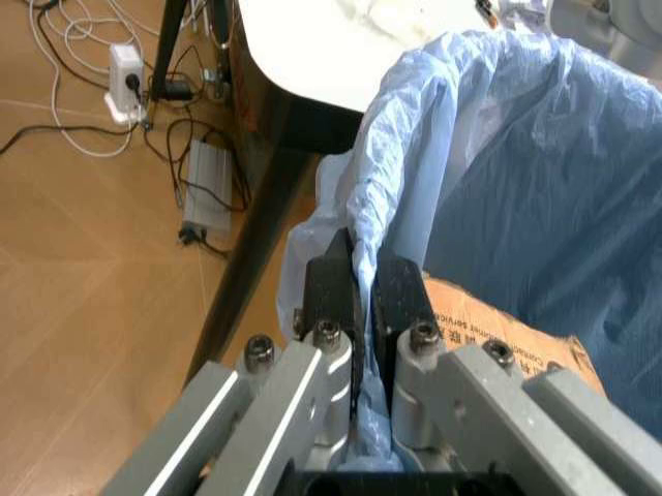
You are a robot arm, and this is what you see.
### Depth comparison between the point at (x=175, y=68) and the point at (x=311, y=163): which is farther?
the point at (x=175, y=68)

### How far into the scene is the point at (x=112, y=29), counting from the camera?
1185 mm

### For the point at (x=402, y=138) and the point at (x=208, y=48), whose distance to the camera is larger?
the point at (x=208, y=48)

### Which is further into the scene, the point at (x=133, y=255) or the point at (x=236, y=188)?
the point at (x=236, y=188)

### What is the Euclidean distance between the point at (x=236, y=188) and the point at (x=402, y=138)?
1052 mm

